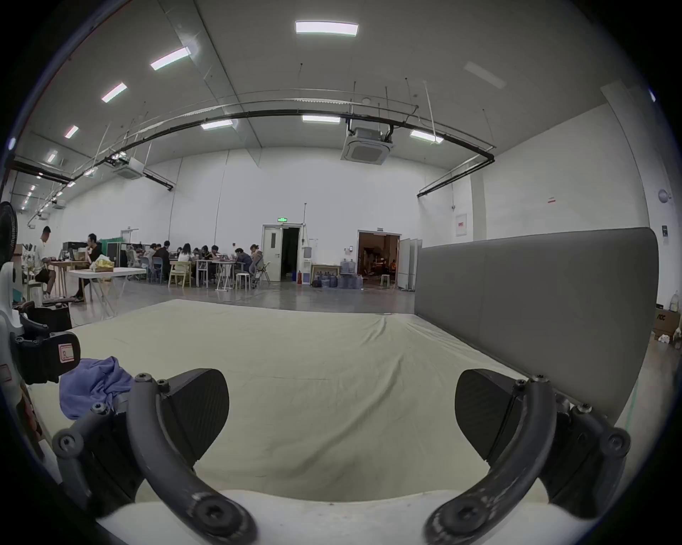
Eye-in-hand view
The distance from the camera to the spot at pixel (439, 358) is 0.72 m.
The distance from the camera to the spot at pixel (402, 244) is 7.29 m.
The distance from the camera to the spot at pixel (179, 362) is 0.51 m.
